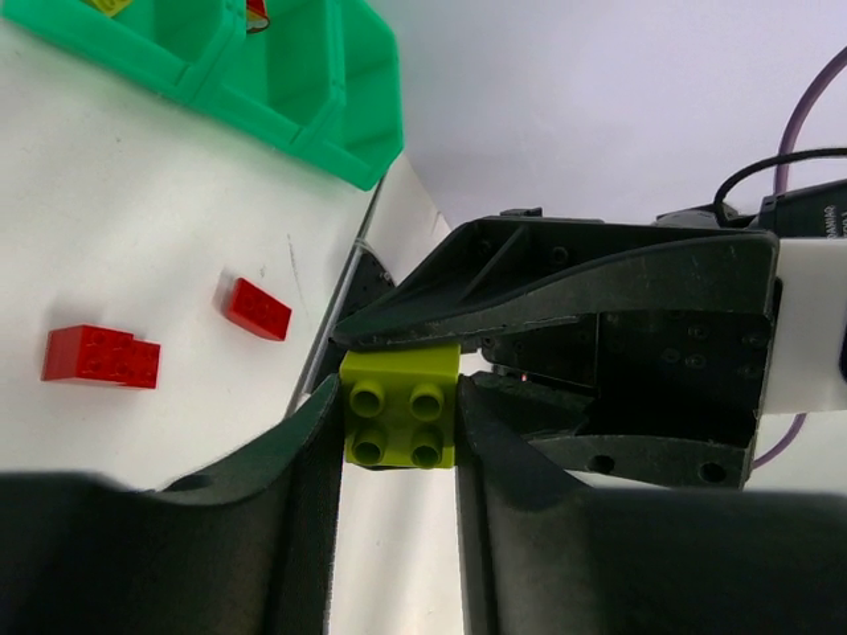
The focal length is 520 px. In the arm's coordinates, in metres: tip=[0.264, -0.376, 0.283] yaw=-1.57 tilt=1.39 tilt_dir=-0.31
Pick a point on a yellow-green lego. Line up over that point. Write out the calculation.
Yellow-green lego: at (400, 406)
Where the gripper would land: left of the image
Gap right in the image ≈ -0.006 m (measured in the arm's xy plane; from this camera angle, the point appears right of the landing spot)
Gap up in the image ≈ -0.008 m
Image right, in the arm's axes = (cos(yaw), sin(yaw)) = (cos(-1.57), sin(-1.57)) = (0.001, -1.000)
Image up, in the arm's axes = (-sin(yaw), cos(yaw)) = (1.000, 0.001)
Move = gap right × image right + gap up × image up = -0.006 × (0.001, -1.000) + (-0.008) × (1.000, 0.001) = (-0.008, 0.006) m
New position = tip + move = (0.264, -0.376) + (-0.008, 0.006) = (0.256, -0.370) m
Distance to move = √((-0.008)² + 0.006²) = 0.010 m
Lined up before the move (within 0.02 m)? 0.010 < 0.02, so yes
